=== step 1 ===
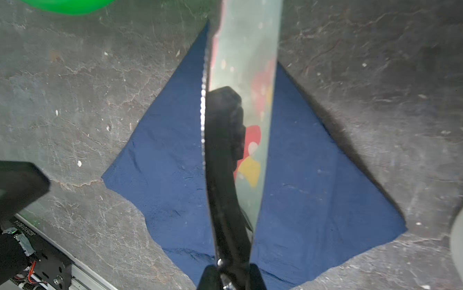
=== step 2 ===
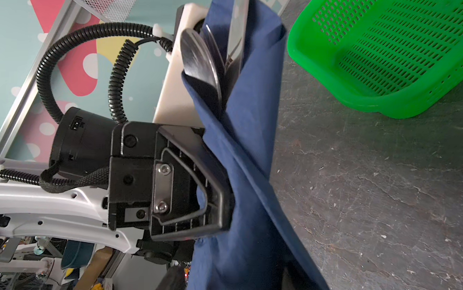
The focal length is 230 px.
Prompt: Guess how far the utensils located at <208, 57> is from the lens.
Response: 0.111 meters

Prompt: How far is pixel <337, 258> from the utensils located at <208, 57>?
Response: 0.307 meters

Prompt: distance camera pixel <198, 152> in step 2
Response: 0.113 meters

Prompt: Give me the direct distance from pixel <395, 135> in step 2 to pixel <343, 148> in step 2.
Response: 0.070 meters

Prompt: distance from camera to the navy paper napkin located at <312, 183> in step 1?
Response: 0.170 meters

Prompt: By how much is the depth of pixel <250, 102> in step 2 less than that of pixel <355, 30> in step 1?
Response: 0.054 meters

